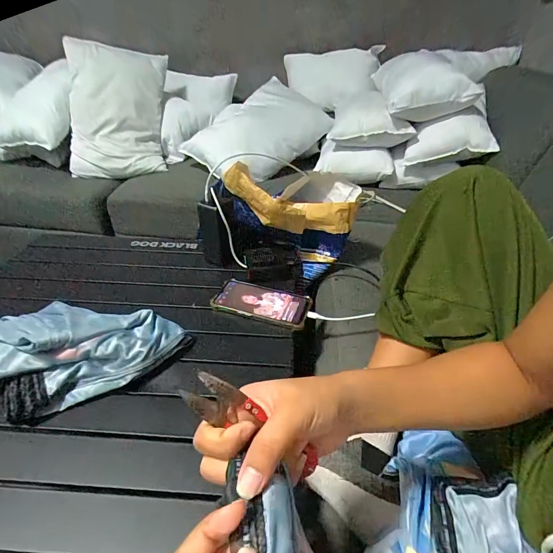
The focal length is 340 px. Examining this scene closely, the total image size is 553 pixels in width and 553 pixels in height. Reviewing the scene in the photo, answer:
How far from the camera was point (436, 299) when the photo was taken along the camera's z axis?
438mm

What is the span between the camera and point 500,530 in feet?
1.139

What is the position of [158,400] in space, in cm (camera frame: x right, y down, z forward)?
(-15.6, 16.4, 44.7)

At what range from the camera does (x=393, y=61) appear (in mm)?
1184

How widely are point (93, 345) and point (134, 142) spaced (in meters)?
1.023

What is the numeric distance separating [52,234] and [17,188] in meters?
0.169

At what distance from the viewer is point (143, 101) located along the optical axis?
125.0 cm

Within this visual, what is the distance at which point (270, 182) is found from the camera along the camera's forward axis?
1.226 m

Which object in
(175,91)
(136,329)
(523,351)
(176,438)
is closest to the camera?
(523,351)

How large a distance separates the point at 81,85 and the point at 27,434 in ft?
3.963

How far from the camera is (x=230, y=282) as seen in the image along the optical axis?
634 millimetres

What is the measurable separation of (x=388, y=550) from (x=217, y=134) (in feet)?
3.852

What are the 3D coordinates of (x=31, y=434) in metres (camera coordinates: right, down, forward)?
(-0.292, 0.188, 0.402)

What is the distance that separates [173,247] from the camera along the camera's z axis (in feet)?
2.505

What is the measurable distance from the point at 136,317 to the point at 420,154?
0.987 m

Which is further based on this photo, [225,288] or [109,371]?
[225,288]

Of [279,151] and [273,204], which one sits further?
[279,151]

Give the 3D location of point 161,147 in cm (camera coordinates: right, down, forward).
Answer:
(-45.1, -50.5, 132.8)

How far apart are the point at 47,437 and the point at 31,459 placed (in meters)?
0.025

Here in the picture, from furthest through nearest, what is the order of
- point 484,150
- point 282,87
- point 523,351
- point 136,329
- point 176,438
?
1. point 282,87
2. point 484,150
3. point 136,329
4. point 176,438
5. point 523,351

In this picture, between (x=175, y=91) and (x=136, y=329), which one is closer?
(x=136, y=329)

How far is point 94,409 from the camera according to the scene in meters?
0.429

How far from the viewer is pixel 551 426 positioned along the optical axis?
1.161 feet
